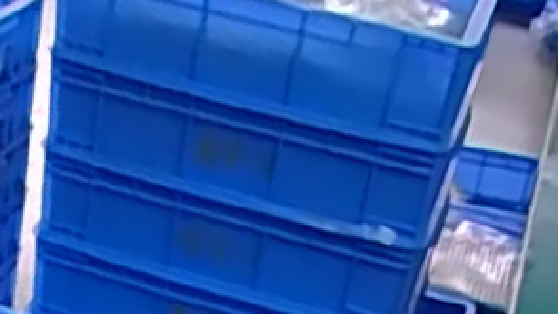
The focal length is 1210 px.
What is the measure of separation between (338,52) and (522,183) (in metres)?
1.282

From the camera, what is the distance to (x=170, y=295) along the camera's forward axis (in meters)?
1.236

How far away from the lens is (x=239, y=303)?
1.226 m

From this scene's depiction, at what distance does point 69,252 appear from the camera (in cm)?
125.1

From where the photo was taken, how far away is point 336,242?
1168 mm

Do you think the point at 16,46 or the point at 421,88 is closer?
the point at 421,88

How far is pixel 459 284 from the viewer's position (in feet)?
6.110

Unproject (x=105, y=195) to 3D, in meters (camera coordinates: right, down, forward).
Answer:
(-0.175, 0.038, 1.220)

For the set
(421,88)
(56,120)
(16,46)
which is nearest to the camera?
(421,88)

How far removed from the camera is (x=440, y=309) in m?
1.838

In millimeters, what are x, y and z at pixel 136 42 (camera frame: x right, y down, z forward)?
(-136, -109, 1158)

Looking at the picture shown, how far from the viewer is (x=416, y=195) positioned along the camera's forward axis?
1.138 metres

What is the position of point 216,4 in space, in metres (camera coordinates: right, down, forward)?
(-0.057, -0.138, 1.105)

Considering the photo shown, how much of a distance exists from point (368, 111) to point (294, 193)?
0.119m

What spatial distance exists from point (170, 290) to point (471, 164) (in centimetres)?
119.1

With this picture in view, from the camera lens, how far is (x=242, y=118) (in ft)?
3.770

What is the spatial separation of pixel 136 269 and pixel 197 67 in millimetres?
229

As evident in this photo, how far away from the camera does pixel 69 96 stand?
3.929 ft

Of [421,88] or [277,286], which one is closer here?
[421,88]

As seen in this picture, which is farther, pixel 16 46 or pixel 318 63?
pixel 16 46

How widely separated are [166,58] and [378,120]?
21.0 cm

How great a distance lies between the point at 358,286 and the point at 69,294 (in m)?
0.307

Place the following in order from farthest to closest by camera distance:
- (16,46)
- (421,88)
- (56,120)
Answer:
(16,46), (56,120), (421,88)
